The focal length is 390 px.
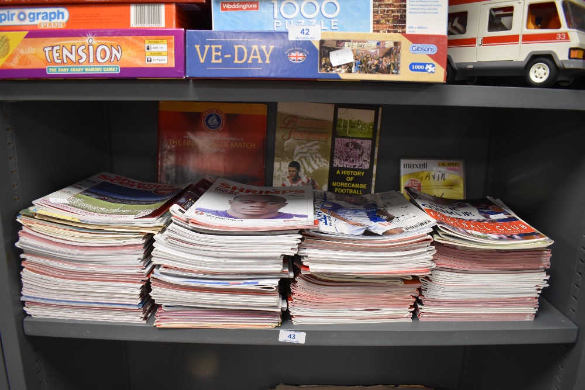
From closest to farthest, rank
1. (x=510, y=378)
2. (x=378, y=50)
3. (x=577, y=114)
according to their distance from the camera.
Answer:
(x=378, y=50) < (x=577, y=114) < (x=510, y=378)

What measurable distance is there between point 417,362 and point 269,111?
0.95 metres

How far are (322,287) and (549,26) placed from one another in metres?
0.71

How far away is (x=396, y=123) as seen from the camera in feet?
3.75

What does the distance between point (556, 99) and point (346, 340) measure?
641 mm

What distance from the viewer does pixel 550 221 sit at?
0.93m

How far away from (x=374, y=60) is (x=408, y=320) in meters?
0.56

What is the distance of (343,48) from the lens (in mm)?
703

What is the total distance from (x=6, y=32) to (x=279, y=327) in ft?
2.56

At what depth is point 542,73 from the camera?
77 cm

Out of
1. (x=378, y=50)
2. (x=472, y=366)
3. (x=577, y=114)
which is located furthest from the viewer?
(x=472, y=366)

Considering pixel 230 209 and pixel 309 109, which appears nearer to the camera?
pixel 230 209

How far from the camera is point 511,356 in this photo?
1.04 m

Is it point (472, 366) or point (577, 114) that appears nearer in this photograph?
point (577, 114)

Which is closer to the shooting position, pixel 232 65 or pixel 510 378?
pixel 232 65

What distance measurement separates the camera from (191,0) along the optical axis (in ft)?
2.35

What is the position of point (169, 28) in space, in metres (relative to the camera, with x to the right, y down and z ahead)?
(-0.22, -0.30, 0.71)

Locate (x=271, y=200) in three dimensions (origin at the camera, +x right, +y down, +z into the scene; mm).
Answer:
(-51, 14, 935)

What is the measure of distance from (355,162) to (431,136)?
24 centimetres

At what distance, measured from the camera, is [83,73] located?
0.73m

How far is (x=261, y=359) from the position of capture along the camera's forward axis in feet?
4.22

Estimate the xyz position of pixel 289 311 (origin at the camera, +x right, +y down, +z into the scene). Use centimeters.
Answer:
(-1, 27, 90)

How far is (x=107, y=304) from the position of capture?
851 mm
